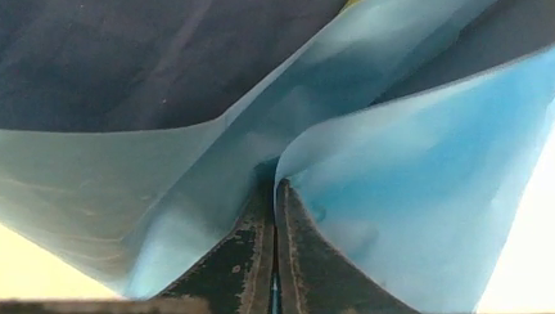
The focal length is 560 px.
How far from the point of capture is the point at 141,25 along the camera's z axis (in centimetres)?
12.5

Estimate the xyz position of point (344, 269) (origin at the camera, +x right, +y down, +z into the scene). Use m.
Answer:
(0.011, 0.018, 0.090)

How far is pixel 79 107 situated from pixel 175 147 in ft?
0.08

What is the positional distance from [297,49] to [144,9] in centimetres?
5.2

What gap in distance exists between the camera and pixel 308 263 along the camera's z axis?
92 millimetres

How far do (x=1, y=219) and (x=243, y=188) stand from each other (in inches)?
2.35

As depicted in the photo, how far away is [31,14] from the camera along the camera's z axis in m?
0.11

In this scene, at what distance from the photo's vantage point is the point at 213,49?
14.2 centimetres

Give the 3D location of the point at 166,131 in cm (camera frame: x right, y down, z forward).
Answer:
(-2.7, -0.6, 13.5)

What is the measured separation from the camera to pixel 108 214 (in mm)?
133

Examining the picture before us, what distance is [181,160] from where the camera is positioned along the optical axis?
0.14 meters

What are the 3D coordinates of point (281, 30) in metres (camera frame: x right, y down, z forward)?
(0.001, -0.036, 0.156)

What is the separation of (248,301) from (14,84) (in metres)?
0.07

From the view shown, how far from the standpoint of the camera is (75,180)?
12.4 cm

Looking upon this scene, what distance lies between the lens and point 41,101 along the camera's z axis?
0.12 meters

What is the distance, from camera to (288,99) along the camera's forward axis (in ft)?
0.52
